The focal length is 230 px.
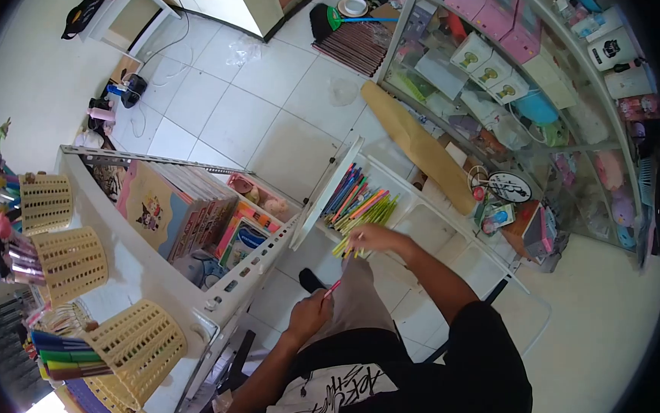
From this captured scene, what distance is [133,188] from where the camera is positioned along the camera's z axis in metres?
0.383

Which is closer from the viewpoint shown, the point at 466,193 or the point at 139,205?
the point at 139,205

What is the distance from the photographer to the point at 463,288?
409mm

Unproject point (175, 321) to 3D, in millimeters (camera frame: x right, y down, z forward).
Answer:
(-155, 120, 179)

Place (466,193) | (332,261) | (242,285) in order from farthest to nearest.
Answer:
(332,261), (466,193), (242,285)

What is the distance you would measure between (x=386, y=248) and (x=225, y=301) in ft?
1.311

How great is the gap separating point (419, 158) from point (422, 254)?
745 mm

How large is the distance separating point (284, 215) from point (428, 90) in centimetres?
90.2

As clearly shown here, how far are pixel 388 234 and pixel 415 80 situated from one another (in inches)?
30.78

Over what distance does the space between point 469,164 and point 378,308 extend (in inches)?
38.34

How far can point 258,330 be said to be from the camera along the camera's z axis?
1372 millimetres

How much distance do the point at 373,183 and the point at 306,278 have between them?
28.91 inches

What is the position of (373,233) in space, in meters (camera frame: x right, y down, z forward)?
(0.107, 0.067, 0.571)

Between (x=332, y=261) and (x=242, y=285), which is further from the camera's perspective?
(x=332, y=261)

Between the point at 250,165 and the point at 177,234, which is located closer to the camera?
the point at 177,234

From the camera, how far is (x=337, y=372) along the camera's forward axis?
296 millimetres

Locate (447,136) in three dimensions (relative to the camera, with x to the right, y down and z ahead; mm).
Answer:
(667, -391, 1158)

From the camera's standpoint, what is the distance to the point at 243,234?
1.697 feet

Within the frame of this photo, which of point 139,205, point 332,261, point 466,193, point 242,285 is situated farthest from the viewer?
point 332,261

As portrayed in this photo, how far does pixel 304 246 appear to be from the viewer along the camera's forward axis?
1.418 m

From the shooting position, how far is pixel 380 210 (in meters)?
0.820

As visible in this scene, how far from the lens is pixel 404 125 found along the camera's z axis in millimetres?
1093

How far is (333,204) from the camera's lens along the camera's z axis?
808mm
